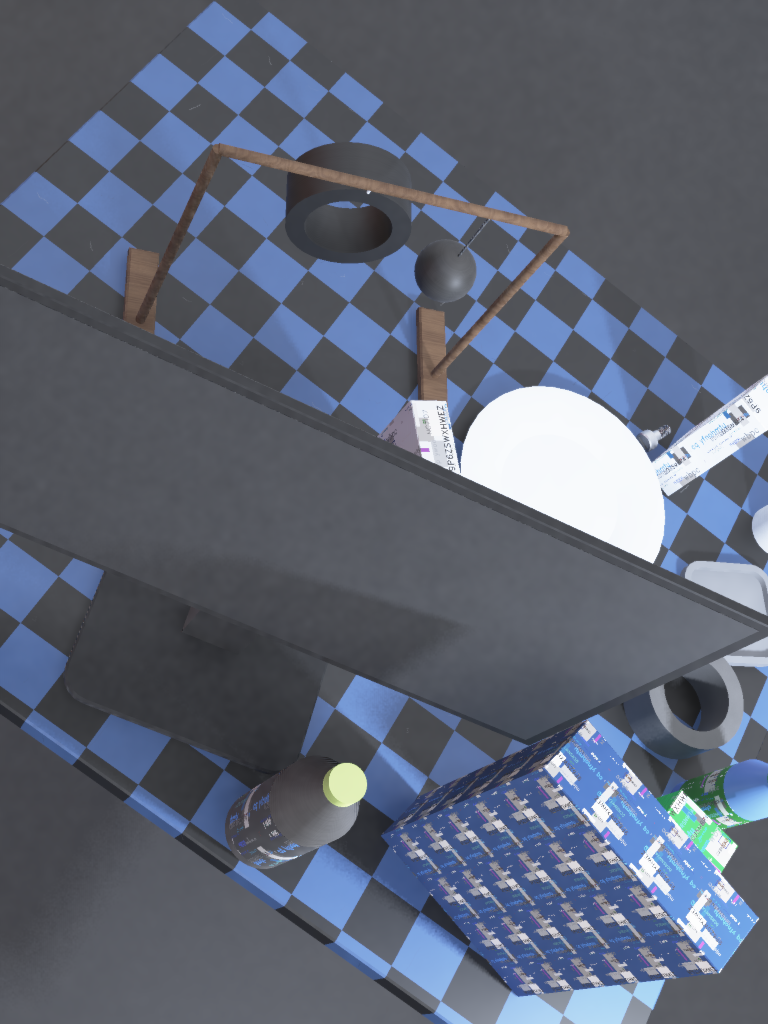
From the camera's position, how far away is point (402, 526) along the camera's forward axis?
35.15 inches

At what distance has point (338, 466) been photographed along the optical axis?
2.777 feet

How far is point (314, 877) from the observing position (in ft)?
3.82

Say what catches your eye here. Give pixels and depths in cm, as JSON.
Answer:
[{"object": "ball", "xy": [445, 271], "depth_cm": 119.3}, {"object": "bottle", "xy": [295, 811], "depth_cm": 101.4}]

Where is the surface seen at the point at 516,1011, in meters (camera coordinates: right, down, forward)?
(0.118, 0.444, 1.191)

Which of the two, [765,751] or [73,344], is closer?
[73,344]

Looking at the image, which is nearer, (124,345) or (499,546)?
(124,345)

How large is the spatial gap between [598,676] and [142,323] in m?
0.57

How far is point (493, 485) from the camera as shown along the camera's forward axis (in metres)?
1.38

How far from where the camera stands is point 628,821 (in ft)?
3.12

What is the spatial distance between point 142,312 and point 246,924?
1.04m

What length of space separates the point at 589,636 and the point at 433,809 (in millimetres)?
248

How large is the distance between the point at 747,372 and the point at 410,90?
89.2 centimetres

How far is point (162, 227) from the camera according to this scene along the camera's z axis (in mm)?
1351

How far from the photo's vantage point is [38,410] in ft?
2.91

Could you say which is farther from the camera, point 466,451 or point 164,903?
point 164,903

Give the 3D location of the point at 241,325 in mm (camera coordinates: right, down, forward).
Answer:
(-143, -187, 1344)

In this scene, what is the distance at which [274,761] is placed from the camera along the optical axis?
1.18 meters
